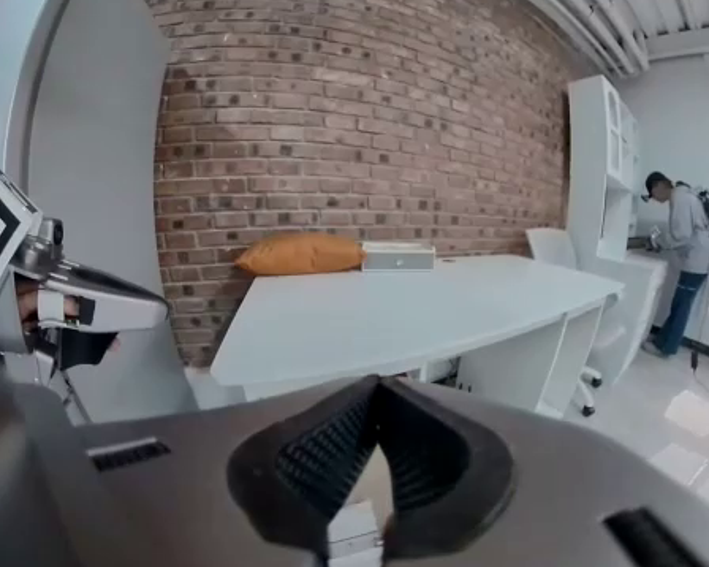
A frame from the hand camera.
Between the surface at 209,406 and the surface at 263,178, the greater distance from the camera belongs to the surface at 209,406.
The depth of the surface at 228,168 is 71 cm.
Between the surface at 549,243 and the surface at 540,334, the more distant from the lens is the surface at 549,243.
